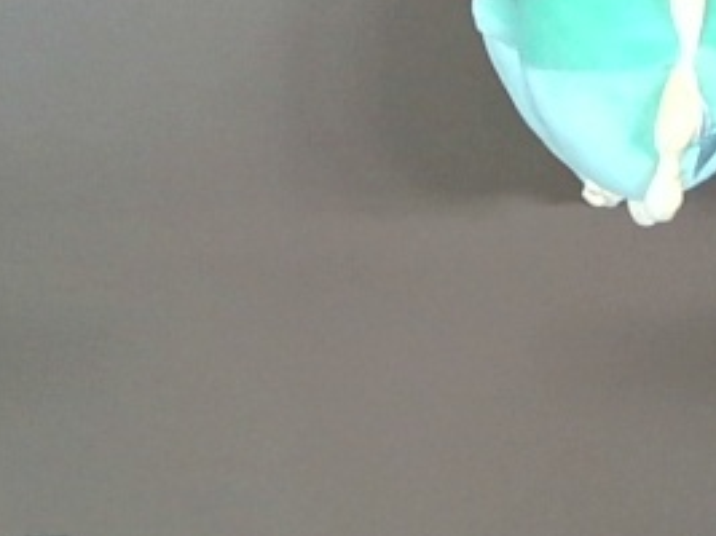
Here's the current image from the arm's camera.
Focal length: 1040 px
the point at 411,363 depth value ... 56.7 cm.
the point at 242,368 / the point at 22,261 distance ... 13.0 cm.
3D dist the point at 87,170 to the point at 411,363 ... 19.9 cm.
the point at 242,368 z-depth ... 57.7 cm.
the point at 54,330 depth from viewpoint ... 58.2 cm.
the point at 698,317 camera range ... 54.4 cm.
